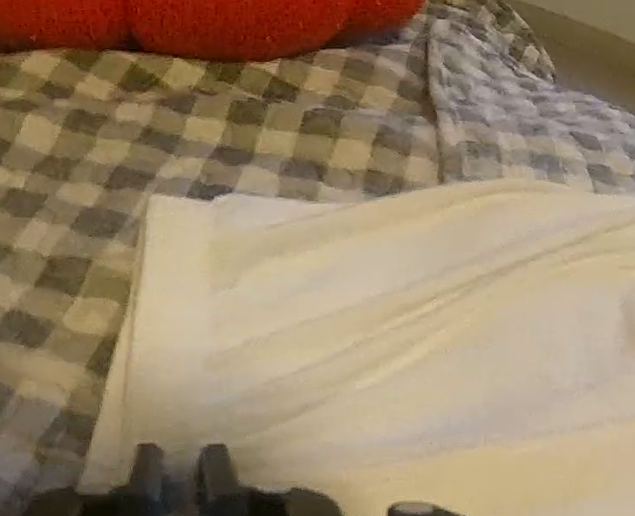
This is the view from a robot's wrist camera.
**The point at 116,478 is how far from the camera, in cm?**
It's about 15.8 centimeters away.

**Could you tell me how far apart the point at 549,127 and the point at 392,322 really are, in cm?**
My estimate is 19.2 centimeters.

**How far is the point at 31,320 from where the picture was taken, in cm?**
That's 20.2 centimeters.

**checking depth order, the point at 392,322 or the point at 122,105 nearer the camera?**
The point at 392,322 is the nearer one.

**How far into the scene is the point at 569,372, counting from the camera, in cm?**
About 20.8 centimeters from the camera.

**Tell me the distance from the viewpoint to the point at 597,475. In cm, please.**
Around 17.3 centimeters.

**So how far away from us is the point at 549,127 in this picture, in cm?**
About 34.1 centimeters.

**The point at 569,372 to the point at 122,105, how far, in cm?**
Roughly 23.0 centimeters in a straight line.

